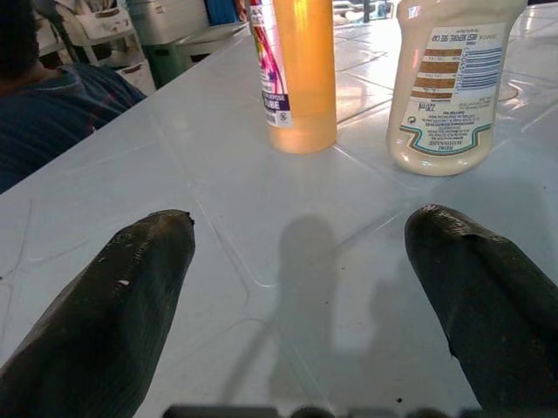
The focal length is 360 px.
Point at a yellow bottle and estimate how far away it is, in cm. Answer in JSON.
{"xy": [293, 30], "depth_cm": 21.4}
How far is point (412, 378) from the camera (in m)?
0.123
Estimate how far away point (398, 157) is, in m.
0.218
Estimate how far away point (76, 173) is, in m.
0.303
